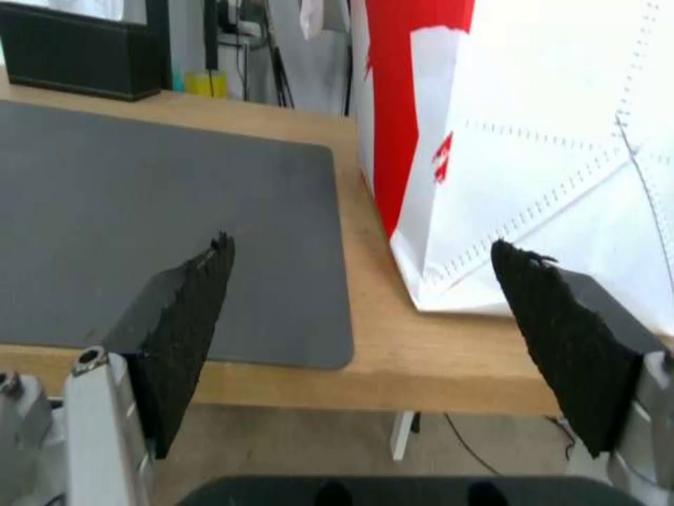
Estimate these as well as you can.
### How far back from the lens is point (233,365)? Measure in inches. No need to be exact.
6 in, roughly.

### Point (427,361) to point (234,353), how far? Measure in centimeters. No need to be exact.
Looks like 10 cm.

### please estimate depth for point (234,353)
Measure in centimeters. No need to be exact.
Around 17 cm.

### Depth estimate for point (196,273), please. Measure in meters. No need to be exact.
Its depth is about 0.10 m.

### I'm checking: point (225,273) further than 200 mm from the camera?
no

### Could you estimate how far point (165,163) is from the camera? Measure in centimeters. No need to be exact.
About 37 cm from the camera.

